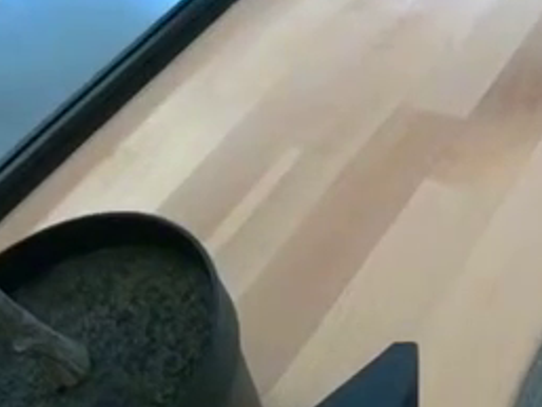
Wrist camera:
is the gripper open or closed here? can't tell from this view
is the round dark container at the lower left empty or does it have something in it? it's filled with dark, soil-like material.
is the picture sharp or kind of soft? a bit soft and blurry
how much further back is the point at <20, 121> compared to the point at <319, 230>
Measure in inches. About 78.0 inches
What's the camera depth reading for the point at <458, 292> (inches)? About 12.4 inches
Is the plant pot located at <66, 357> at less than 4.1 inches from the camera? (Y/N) N
